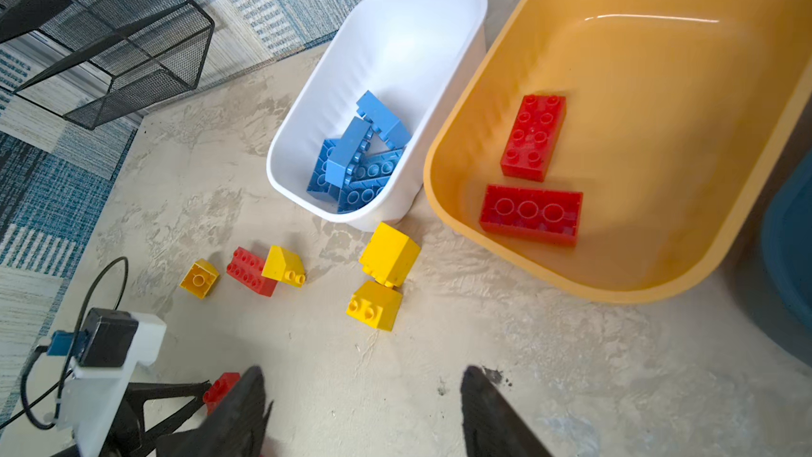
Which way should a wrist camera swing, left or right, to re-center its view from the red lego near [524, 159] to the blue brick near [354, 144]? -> Left.
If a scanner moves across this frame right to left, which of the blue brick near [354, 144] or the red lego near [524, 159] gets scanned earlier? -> The red lego.
